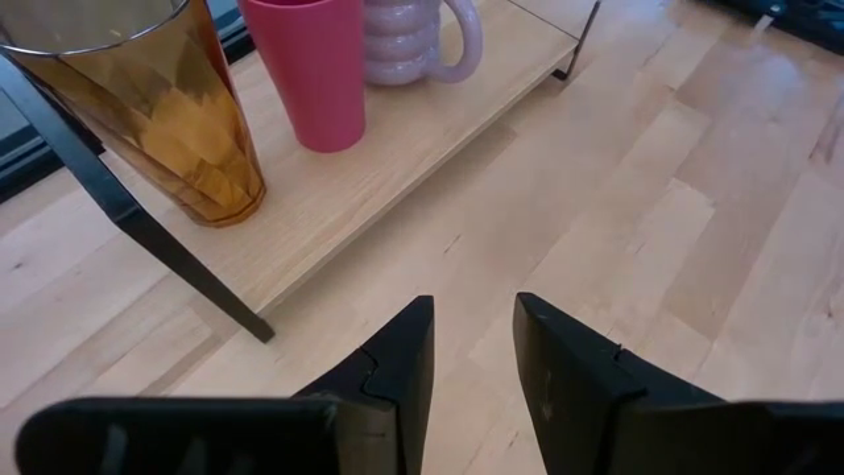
Distance the end effector must still advance to draw even with the red cup at x=306, y=32? -> 17.1 cm
Sighting down the gripper, is the light purple mug at x=391, y=45 within 5 cm of that line? Write 1 for yes and 0 for no. -> 0
left or right for the amber tumbler at x=124, y=57 -> Left
With depth held fixed, what translation aligns the gripper with the red cup at x=306, y=32? -> 7.9 cm to the left; 8.5 cm up
Project the fingertip-to-amber tumbler at x=124, y=57 vector onto the approach axis: how long is it? -> 9.3 cm
